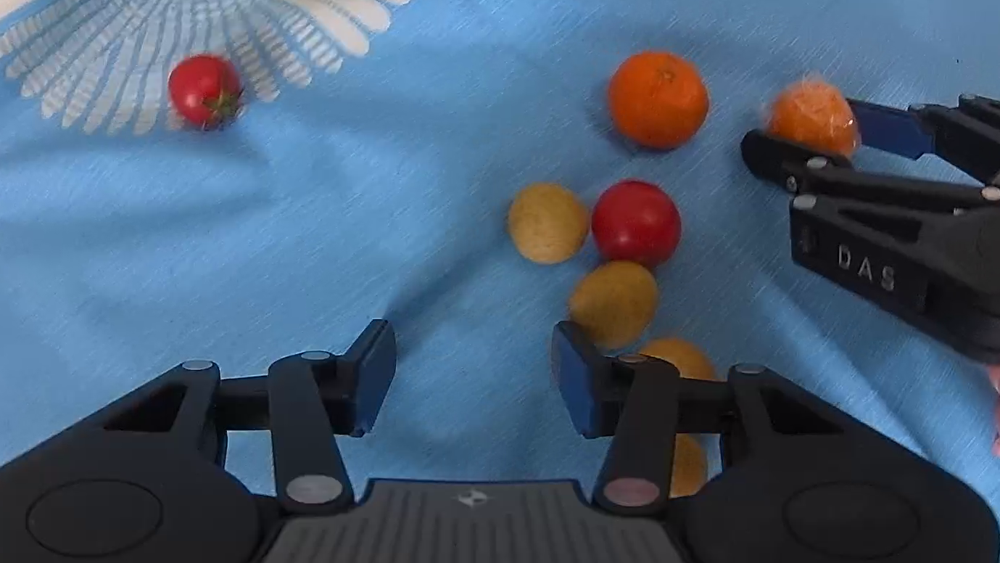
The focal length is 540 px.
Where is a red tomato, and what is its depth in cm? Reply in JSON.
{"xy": [634, 223], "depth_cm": 16.5}
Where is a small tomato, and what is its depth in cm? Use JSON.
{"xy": [204, 91], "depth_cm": 19.2}
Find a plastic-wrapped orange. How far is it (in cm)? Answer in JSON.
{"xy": [811, 120], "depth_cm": 17.3}
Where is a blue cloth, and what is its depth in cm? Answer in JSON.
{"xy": [128, 262], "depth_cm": 17.5}
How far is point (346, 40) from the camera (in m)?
0.22
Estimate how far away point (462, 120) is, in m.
0.20
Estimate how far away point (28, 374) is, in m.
0.15
